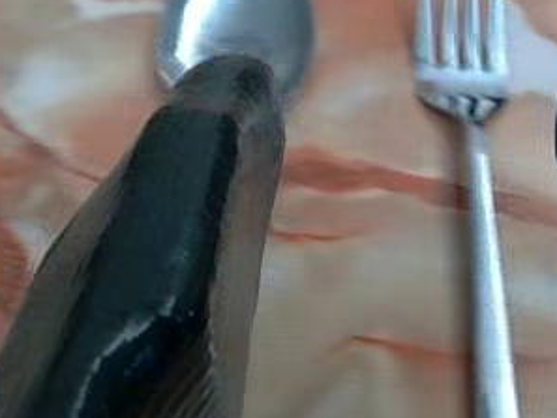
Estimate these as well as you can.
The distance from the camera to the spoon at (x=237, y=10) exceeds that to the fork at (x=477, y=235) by 26 millimetres.
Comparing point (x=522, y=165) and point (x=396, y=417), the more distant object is point (x=522, y=165).
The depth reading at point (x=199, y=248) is 62 millimetres.
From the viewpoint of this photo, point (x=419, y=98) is 187 millimetres away.
